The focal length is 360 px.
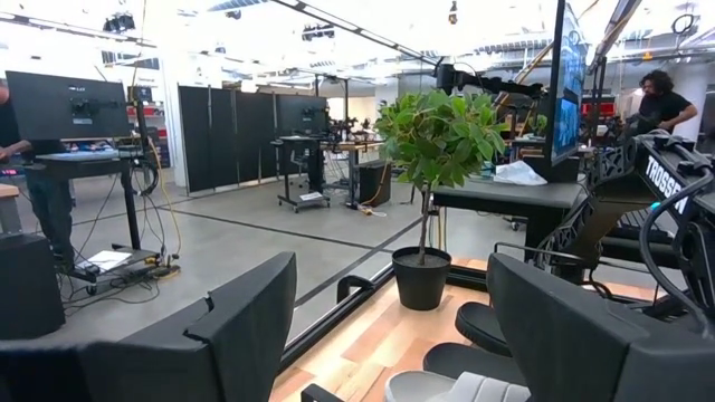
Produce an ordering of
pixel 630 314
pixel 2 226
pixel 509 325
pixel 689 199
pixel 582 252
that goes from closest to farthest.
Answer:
pixel 630 314 < pixel 509 325 < pixel 689 199 < pixel 582 252 < pixel 2 226

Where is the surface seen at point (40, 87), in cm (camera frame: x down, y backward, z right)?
(-88.1, -269.1, -240.4)

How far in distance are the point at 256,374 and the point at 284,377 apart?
1.724 ft

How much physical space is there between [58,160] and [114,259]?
41.07 inches

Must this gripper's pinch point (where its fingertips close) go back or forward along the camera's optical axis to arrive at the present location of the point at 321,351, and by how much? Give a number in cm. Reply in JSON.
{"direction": "forward", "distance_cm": 49.4}

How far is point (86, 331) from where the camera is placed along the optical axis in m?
2.483

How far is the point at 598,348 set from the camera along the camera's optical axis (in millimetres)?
64

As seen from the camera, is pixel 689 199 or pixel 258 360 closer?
pixel 258 360

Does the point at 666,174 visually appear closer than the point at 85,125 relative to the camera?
Yes

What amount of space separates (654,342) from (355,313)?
68.9 cm

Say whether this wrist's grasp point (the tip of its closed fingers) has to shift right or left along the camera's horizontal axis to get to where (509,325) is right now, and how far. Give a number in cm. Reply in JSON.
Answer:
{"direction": "right", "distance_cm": 2.8}

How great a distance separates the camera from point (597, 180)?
1.547 feet

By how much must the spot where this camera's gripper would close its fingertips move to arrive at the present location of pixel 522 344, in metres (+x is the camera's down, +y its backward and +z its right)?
(0.015, 0.022, 0.029)

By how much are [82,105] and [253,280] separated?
3.722m

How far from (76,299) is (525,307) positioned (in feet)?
12.522

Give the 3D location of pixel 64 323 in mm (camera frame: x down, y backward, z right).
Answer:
(857, -2591, -2147)

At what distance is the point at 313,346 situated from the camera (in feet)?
2.015

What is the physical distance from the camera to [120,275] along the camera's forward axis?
3.279m

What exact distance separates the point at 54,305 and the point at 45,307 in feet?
0.184

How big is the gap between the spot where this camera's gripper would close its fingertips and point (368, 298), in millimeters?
685

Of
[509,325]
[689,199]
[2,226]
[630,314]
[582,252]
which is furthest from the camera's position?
[2,226]

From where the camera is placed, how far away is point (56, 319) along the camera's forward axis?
2525 mm

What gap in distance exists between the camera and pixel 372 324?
67.4cm

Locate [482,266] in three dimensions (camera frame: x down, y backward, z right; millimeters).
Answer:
(155, -914, 307)

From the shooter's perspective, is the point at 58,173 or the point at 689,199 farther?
the point at 58,173

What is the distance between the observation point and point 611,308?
0.070 meters

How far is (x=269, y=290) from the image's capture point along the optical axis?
0.267 ft
